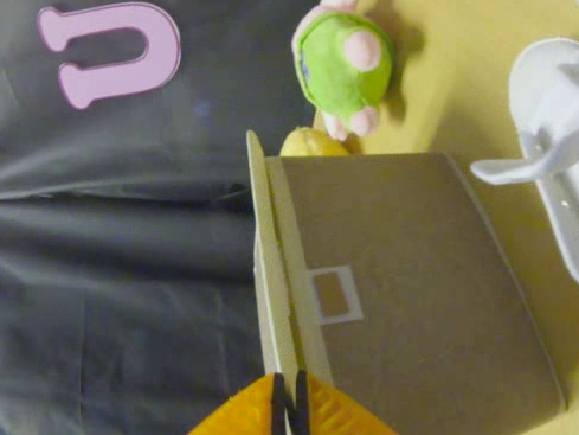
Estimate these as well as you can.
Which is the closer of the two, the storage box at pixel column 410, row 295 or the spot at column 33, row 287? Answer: storage box at pixel column 410, row 295
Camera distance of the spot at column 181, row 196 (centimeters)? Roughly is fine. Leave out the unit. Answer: 111
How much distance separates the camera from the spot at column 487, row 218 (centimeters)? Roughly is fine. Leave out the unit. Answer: 27
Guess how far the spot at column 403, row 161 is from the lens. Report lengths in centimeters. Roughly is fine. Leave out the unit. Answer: 30
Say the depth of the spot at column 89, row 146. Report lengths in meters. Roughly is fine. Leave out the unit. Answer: 0.93
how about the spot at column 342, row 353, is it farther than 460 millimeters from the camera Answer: no
